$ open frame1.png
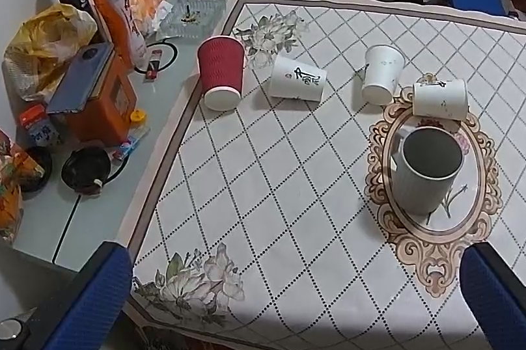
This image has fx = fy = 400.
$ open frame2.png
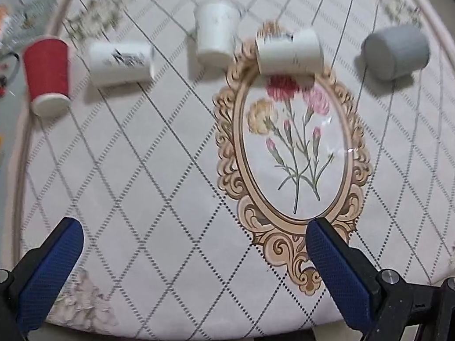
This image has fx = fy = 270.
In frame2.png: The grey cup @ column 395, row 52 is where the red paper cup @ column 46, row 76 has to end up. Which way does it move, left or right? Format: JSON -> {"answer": "right"}
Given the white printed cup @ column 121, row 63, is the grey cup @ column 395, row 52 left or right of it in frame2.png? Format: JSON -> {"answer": "right"}
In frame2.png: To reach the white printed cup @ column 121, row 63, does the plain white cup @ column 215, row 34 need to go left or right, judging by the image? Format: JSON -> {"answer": "left"}
